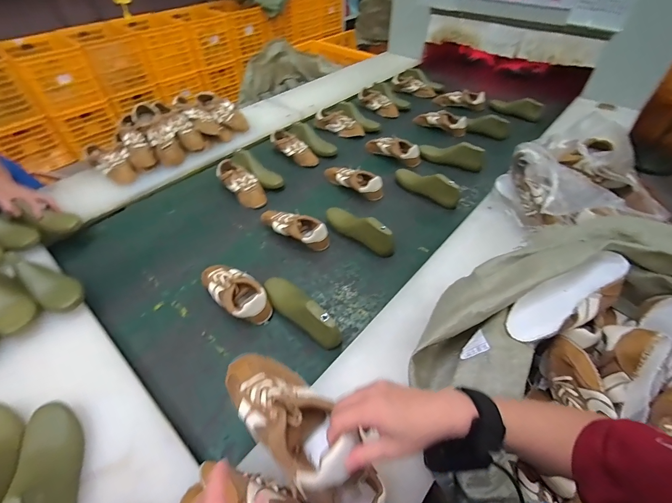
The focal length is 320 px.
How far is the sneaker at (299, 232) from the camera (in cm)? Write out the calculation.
Edges: (262, 213), (329, 245)
Real size parallel to the image plane ≈ 21.1 cm
Apparent size = sqrt((329 - 262)^2 + (245 - 213)^2) = 74 px
Depth = focal length * real size / apparent size = 320 * 21.1 / 74 = 91.2 cm
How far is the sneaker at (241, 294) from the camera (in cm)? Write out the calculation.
Edges: (206, 267), (269, 319)
Real size parallel to the image plane ≈ 19.6 cm
Apparent size = sqrt((269 - 206)^2 + (319 - 267)^2) = 82 px
Depth = focal length * real size / apparent size = 320 * 19.6 / 82 = 76.5 cm
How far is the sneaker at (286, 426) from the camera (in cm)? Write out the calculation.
Edges: (227, 367), (315, 471)
Real size parallel to the image plane ≈ 16.9 cm
Apparent size = sqrt((315 - 227)^2 + (471 - 367)^2) = 136 px
Depth = focal length * real size / apparent size = 320 * 16.9 / 136 = 39.8 cm
